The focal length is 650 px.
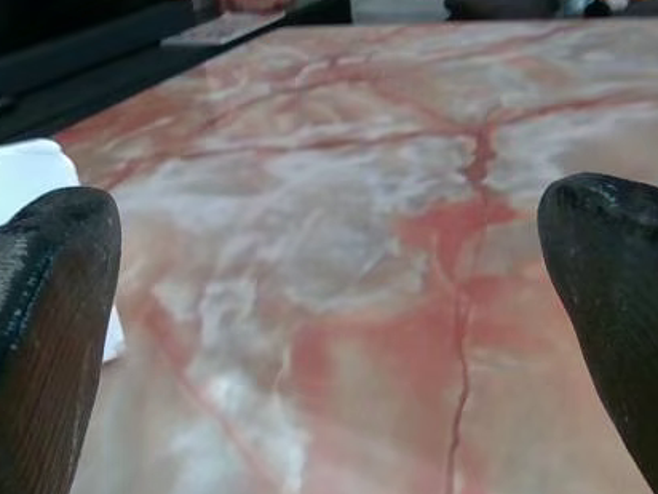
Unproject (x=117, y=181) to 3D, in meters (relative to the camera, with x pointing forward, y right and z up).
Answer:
(0.424, -0.143, 0.045)

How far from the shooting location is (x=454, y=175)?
1.215 feet

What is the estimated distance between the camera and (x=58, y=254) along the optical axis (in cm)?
6.9

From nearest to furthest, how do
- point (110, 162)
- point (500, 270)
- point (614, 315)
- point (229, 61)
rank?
point (614, 315), point (500, 270), point (110, 162), point (229, 61)

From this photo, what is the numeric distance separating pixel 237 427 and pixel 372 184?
0.189 metres

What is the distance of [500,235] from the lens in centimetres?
30.7

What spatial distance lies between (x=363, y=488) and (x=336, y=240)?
0.488 ft

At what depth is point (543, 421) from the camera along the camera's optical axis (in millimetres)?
208

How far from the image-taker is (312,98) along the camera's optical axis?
0.526 meters

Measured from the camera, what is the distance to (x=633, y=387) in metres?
0.083

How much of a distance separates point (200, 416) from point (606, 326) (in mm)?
163

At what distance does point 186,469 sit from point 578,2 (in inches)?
69.35

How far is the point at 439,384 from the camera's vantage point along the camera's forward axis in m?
0.226

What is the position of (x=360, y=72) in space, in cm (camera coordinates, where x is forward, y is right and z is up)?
(57.2, 2.5, 15.3)

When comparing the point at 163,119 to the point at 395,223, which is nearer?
the point at 395,223

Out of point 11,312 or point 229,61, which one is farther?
point 229,61

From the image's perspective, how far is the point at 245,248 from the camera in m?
0.323

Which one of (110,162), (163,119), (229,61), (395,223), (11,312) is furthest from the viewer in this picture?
(229,61)

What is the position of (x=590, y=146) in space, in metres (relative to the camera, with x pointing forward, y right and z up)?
(0.383, 0.145, 0.057)

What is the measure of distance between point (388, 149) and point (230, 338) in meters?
0.198

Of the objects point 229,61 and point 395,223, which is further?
point 229,61

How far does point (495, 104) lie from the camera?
0.459m
